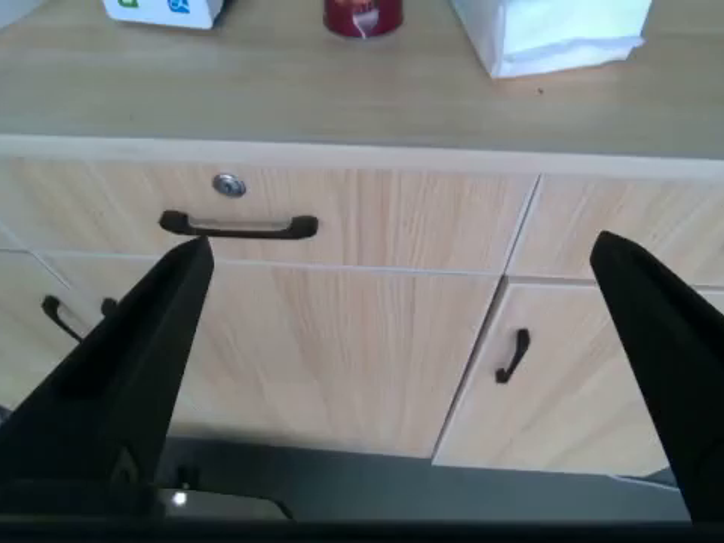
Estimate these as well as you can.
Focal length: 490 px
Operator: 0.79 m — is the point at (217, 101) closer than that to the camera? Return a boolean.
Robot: True
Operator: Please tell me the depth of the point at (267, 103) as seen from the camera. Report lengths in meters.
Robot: Approx. 0.339 m.
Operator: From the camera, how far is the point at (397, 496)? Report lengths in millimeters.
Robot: Approx. 1034 mm.
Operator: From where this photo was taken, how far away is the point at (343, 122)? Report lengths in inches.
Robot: Approx. 13.0 in.
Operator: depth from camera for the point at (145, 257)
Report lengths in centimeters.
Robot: Approx. 45.1 cm.
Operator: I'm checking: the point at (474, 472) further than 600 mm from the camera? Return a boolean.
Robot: True
